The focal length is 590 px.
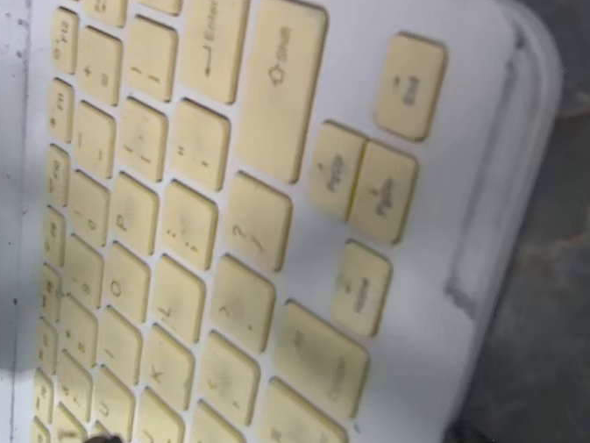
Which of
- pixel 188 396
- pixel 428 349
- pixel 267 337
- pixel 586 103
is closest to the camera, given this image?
pixel 586 103

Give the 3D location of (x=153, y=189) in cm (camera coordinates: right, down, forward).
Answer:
(-3.1, -0.7, 12.9)

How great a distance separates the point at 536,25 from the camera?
76 millimetres

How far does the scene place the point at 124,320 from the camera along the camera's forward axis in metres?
0.147

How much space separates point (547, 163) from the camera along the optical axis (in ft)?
0.267

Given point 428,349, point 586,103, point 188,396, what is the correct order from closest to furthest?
point 586,103
point 428,349
point 188,396

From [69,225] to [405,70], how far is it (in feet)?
0.335

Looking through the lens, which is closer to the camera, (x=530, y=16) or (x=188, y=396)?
(x=530, y=16)

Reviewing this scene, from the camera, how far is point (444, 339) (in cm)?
9.5

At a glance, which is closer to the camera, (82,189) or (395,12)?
(395,12)

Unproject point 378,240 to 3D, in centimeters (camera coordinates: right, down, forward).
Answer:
(1.3, 0.2, 9.7)

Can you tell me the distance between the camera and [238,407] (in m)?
0.128

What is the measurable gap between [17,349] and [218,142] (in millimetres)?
112

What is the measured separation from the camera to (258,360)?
4.78 inches

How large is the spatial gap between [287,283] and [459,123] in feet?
0.146

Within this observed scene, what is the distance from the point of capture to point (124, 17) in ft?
0.401

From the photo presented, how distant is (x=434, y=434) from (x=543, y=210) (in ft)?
0.130

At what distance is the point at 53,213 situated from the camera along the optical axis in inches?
6.16

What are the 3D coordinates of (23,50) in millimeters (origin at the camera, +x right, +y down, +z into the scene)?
(-71, -42, 149)

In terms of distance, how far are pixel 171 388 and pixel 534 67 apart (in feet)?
0.340

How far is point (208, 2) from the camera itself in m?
0.106

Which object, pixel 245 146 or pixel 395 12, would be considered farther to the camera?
pixel 245 146

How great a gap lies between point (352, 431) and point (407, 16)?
0.068 m
